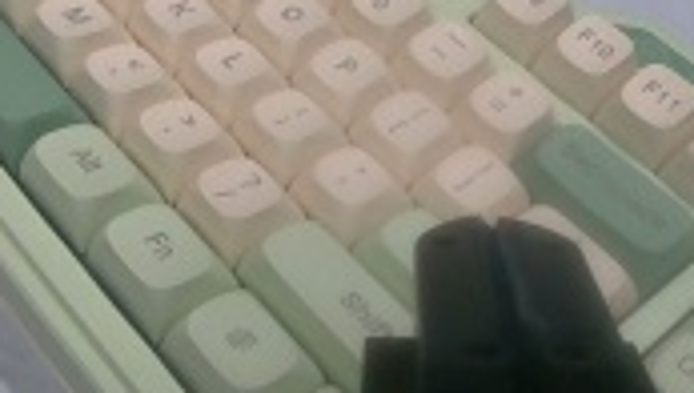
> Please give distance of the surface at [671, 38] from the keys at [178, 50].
The distance of the surface at [671, 38] from the keys at [178, 50] is about 4.5 inches.
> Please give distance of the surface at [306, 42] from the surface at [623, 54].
The distance of the surface at [306, 42] from the surface at [623, 54] is about 2.7 inches.
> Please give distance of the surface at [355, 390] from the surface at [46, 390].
The distance of the surface at [355, 390] from the surface at [46, 390] is about 2.4 inches.
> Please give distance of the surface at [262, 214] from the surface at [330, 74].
The distance of the surface at [262, 214] from the surface at [330, 74] is about 1.6 inches.
